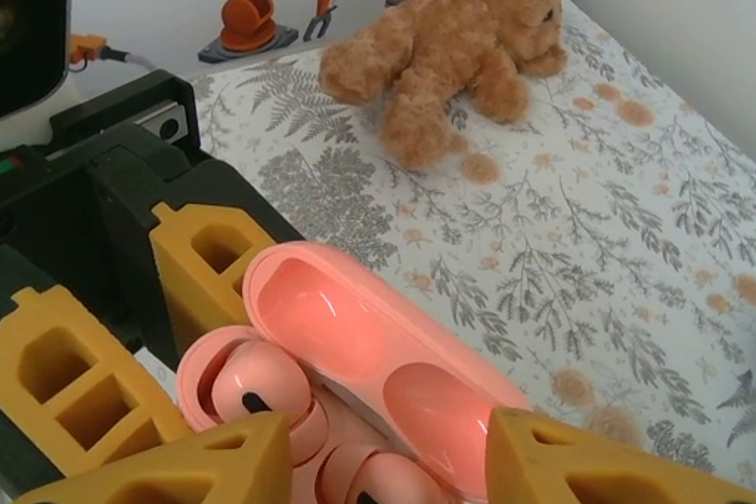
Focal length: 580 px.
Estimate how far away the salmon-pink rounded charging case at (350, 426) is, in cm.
9.6
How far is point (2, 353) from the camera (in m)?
0.096
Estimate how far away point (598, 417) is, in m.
0.421
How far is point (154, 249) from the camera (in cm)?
12.0
